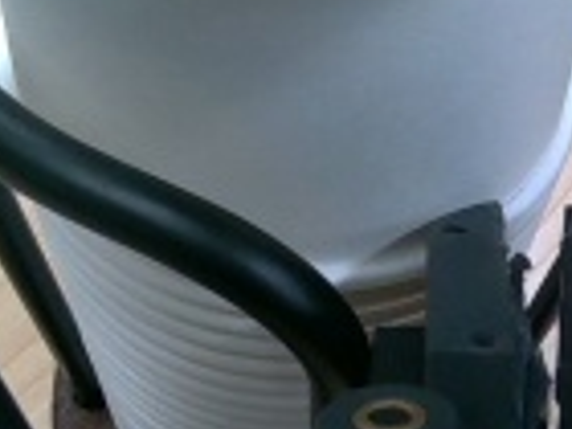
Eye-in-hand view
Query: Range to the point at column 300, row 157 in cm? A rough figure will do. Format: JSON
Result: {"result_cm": 9}
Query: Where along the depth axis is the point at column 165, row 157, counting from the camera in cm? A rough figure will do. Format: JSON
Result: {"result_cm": 10}
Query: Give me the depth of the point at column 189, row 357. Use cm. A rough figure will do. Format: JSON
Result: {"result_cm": 11}
